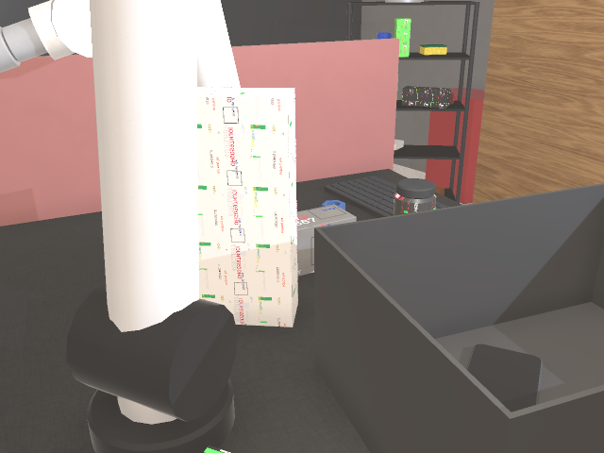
**Question:** Please report the distance between the lens and the spot at pixel [509, 300]. (Unit: centimeters)
**Answer:** 71.4 centimeters

**Question:** Could you check if the spot at pixel [490, 267] is closer to the camera than 54 centimeters? Return a boolean.
**Answer:** False

**Question:** Give the range difference of the spot at pixel [586, 205] relative to the spot at pixel [373, 411]. (Unit: centimeters)
**Answer:** 19.4 centimeters

**Question:** At what distance from the camera does the spot at pixel [433, 325] appear? (Unit: centimeters)
**Answer:** 68.4 centimeters

